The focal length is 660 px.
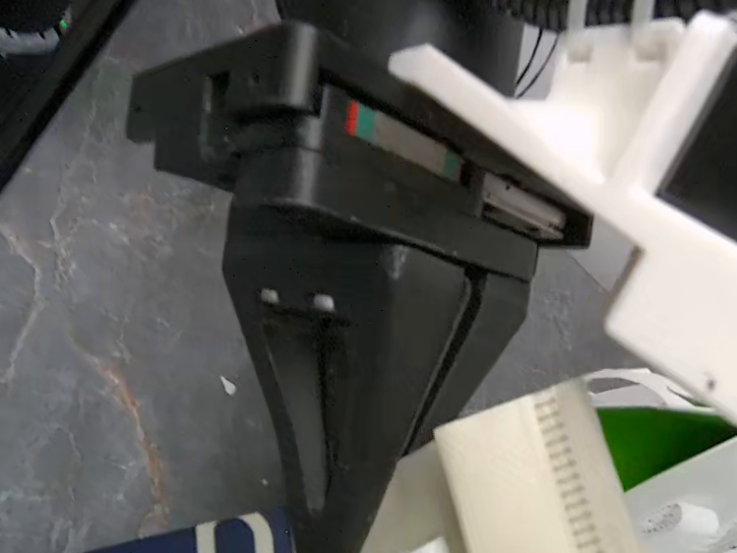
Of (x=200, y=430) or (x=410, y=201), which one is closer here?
(x=410, y=201)

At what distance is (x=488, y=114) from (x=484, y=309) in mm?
45

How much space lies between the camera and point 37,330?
34.4 centimetres

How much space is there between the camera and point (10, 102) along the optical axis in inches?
14.87

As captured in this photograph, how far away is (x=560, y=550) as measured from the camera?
0.109 metres

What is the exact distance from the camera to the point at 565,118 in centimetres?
12.5

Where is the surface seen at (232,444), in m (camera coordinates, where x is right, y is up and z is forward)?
(-0.073, -0.090, 0.381)

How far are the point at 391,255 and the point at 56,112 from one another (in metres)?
0.331

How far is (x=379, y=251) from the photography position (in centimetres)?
13.2

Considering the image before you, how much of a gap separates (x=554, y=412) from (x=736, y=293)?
0.041 meters

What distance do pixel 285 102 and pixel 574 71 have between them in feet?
0.180

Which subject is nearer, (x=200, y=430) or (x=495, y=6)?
(x=495, y=6)

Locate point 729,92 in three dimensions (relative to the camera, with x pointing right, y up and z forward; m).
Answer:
(0.053, 0.025, 0.091)

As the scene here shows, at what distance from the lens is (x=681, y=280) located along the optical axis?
90mm

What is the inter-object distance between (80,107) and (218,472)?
0.205 meters

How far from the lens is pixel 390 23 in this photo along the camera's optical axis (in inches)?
5.72

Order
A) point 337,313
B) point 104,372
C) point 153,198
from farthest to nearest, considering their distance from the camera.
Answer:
point 153,198
point 104,372
point 337,313

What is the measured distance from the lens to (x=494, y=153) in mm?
145

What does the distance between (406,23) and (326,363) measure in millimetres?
80

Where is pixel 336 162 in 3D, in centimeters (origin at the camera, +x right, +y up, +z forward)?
(-0.4, 1.8, 11.9)

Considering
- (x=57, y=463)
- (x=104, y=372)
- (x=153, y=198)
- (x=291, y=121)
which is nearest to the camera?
(x=291, y=121)

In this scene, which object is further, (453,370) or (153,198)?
(153,198)

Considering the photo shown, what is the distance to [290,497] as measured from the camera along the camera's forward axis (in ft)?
0.539
